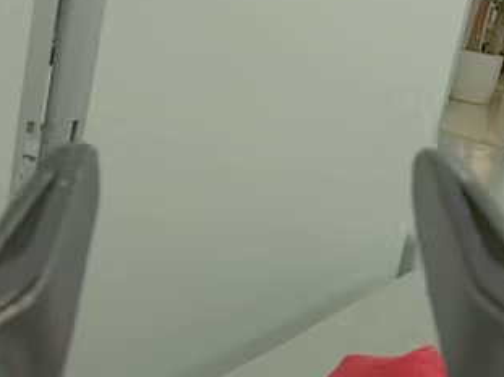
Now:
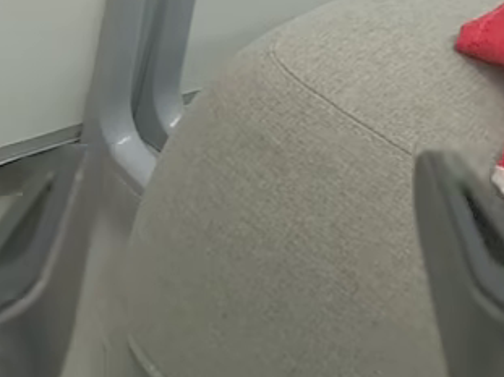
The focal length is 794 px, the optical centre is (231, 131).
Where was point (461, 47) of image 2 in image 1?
out of view
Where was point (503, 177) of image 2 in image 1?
out of view
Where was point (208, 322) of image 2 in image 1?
out of view
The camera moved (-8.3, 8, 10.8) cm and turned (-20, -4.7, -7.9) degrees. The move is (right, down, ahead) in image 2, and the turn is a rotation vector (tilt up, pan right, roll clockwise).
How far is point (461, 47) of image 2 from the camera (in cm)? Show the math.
Match in image 1: out of view, so can't triangulate
Depth by eye ~ 43.3 cm
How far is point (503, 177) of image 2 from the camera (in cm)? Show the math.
Match in image 1: out of view, so can't triangulate
Depth by eye ~ 35.2 cm
